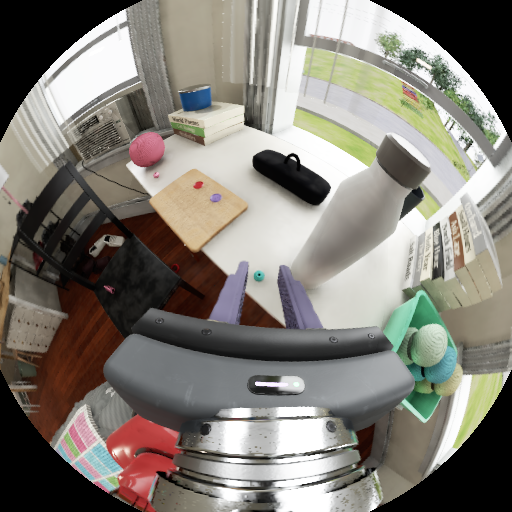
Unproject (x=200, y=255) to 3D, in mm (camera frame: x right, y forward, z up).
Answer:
(-410, 1200, 4)

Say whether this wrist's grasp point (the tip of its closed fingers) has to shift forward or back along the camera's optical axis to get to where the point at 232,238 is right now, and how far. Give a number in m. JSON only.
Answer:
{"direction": "forward", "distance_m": 0.129}

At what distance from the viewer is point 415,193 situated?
23.1cm

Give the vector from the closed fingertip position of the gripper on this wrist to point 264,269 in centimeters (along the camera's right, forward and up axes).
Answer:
(0.7, 10.5, -0.5)

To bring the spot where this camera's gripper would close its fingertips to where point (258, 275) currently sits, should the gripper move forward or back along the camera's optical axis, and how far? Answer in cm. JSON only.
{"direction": "forward", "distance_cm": 9.2}

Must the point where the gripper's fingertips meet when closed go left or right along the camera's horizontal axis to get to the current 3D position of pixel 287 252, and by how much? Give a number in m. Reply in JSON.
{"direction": "right", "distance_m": 0.053}

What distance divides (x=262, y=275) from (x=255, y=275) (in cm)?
1.2

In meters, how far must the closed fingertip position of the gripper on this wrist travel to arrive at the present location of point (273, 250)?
0.13

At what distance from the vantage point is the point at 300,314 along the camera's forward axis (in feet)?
0.34

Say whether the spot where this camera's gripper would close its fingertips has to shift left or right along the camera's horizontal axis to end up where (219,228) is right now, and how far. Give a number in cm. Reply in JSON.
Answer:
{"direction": "left", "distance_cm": 8.2}

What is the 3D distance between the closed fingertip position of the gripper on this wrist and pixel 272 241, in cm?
14.0

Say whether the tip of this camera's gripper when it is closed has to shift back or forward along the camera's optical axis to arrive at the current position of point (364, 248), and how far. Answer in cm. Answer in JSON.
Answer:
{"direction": "back", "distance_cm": 6.7}

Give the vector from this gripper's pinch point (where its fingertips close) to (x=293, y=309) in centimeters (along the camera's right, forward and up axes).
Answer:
(1.7, -9.5, -1.8)

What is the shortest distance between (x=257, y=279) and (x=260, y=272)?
0.043ft

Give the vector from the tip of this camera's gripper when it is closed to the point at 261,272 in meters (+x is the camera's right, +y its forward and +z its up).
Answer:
(0.001, 0.086, -0.009)

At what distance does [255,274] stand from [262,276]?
0.042 ft

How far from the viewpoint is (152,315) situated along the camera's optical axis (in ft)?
0.23

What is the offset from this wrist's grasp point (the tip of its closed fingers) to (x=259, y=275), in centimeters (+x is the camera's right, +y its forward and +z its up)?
(-0.3, 9.2, -1.5)

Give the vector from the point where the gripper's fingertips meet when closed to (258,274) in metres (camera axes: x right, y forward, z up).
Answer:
(-0.005, 0.091, -0.013)

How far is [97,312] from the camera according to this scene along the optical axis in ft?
3.11
